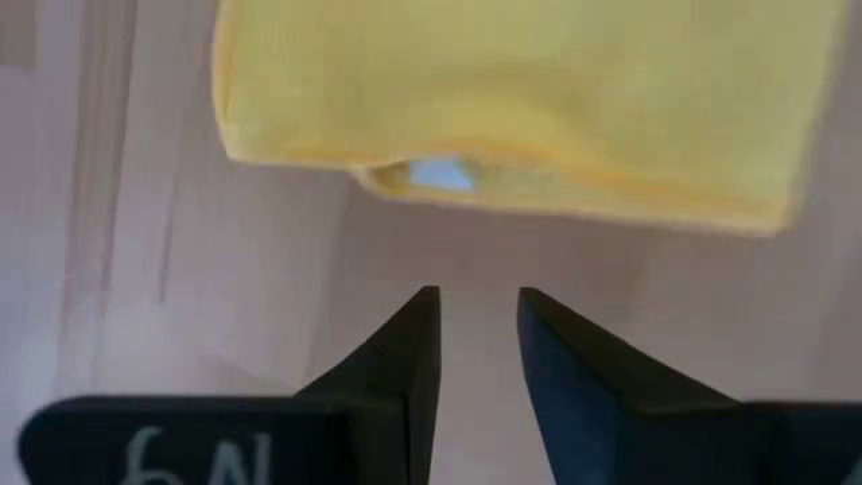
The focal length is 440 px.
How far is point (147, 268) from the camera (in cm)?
16.9
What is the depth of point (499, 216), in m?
0.134
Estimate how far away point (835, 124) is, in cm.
11.0
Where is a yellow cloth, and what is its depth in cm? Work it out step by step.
Pixel: (617, 108)
Edge pixels: (217, 116), (815, 116)
Span in the image = 815 - 217 = 598 px
Physical span ≈ 17.0 cm
Depth = focal length · physical span / span in the image = 440 · 17.0 / 598 = 12.5 cm
